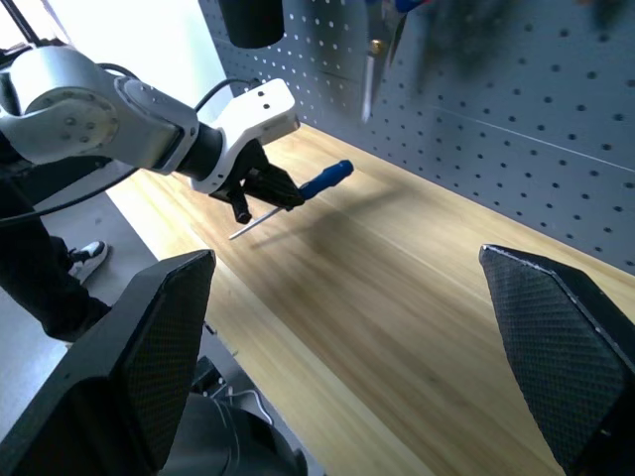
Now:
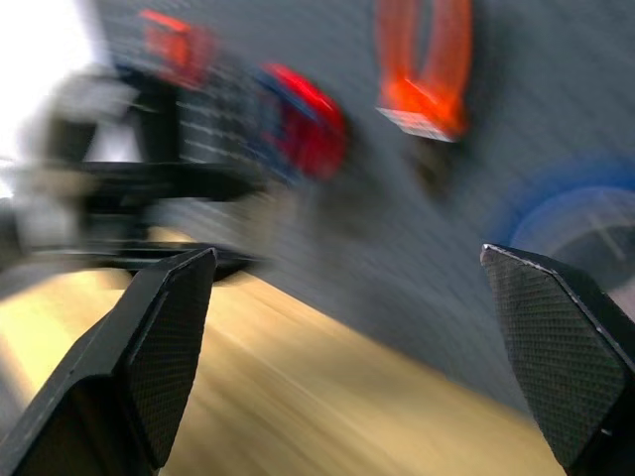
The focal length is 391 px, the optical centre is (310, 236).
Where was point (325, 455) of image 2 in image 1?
[428, 305]
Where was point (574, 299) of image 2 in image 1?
on the gripper
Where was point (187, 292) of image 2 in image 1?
on the gripper
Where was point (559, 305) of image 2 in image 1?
on the gripper
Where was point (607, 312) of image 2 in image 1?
on the gripper
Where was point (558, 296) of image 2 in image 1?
on the gripper
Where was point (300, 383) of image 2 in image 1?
[397, 240]
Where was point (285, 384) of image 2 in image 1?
[382, 241]
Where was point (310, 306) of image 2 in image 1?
[402, 167]
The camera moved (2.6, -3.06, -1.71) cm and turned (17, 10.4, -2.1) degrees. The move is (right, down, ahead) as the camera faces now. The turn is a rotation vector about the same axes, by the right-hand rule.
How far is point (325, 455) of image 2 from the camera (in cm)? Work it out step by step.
Match in image 1: (428, 305)
Lens distortion: small
Without the rotation = (428, 305) rotated by (-17, -10.4, 2.1) degrees = (356, 433)
Parallax in x = 356 - 325 = 31 px
Pixels from centre = 356 - 310 = 46 px
Depth = (focal length * move right - pixels from centre * move ahead) / parallax = (391 * 2.6 - 46 * (-1.71)) / 31 = (1016.6 - (-78.66)) / 31 = 1095.26 / 31 = 35.3 cm
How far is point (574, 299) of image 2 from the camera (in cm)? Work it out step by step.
Match in image 1: it moves with the camera, so can't triangulate
Depth ≈ 6.9 cm
